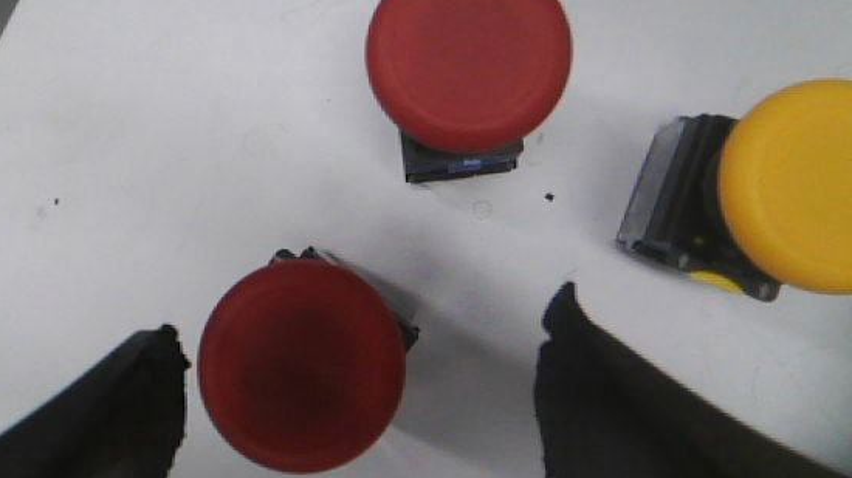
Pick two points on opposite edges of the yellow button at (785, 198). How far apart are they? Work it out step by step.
True size ≈ 3.5 cm
Edges: (785, 88), (785, 282)
Apparent size = 282 - 88 = 194 px
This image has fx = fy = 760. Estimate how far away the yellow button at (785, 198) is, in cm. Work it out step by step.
Depth = focal length · true size / apparent size = 760 · 3.5 / 194 = 13.7 cm
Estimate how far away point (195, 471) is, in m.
0.212
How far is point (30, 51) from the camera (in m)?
0.224
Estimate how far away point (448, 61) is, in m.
0.141
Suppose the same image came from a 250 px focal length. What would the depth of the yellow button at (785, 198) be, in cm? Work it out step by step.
Depth = focal length · true size / apparent size = 250 · 3.5 / 194 = 4.5 cm
